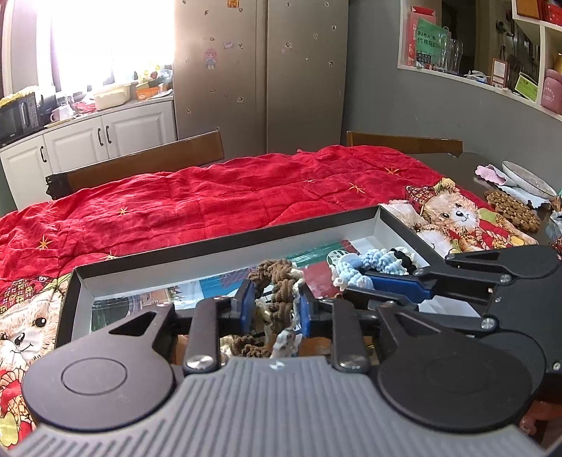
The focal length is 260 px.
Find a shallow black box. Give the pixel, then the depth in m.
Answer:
(225, 246), 0.228 m

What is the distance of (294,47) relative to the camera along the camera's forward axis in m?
1.08

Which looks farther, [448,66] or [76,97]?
[76,97]

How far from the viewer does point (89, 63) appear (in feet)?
4.21

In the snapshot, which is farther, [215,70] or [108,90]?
[108,90]

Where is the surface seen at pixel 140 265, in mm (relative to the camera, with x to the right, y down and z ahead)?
(-119, 37, 203)

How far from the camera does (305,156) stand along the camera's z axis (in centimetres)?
48.4

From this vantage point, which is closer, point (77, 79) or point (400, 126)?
point (400, 126)

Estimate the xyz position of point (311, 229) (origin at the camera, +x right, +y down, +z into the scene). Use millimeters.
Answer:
(32, 6, 255)

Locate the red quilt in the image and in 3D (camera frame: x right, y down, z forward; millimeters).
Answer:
(211, 200), at (-88, -29, 337)

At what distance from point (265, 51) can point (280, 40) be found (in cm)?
10.0

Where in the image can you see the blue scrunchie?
(355, 265)

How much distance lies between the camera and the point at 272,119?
1.25 metres

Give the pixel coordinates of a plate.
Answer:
[527, 179]

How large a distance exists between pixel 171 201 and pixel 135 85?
157.7 centimetres

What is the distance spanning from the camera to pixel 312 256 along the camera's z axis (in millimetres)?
251

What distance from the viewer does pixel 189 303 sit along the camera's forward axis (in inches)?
7.90

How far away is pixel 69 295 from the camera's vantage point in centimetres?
15.7

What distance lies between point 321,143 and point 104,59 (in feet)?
5.55

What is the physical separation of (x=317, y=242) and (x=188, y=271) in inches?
5.01

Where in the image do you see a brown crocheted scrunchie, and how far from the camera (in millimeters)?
(278, 285), 140 millimeters

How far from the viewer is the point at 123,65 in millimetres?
1383
